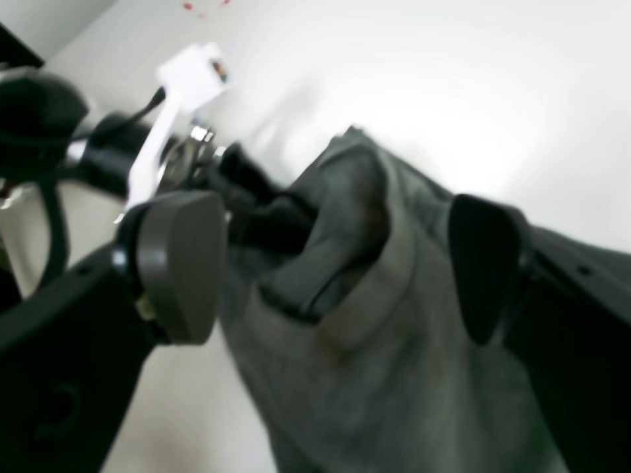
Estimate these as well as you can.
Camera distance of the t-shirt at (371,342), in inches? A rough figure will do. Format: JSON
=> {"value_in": 9}
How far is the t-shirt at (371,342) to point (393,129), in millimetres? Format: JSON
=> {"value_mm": 184}
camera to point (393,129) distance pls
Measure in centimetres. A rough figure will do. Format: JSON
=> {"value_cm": 31}
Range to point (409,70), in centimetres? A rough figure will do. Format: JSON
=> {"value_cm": 33}
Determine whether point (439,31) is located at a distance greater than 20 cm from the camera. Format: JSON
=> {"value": true}
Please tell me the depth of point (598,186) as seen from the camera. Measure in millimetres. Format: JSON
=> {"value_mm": 234}
